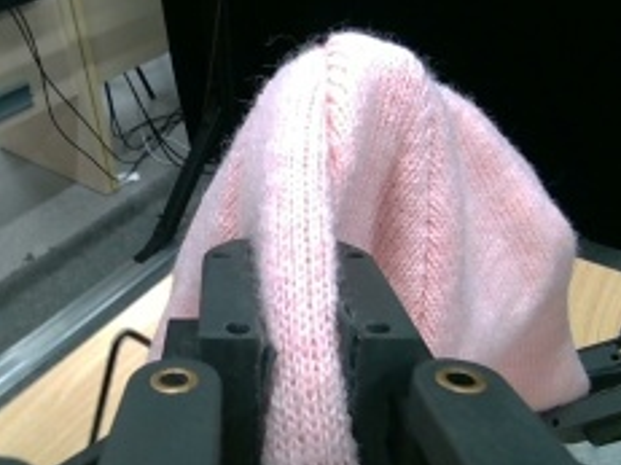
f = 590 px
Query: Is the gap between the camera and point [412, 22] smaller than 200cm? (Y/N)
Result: Y
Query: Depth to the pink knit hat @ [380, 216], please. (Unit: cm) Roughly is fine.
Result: 13cm
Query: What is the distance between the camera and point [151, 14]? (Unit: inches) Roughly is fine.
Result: 62in
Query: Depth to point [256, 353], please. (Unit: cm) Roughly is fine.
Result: 8cm
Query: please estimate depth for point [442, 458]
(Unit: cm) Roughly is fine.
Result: 7cm
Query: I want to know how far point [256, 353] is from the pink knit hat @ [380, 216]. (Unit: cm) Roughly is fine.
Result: 6cm
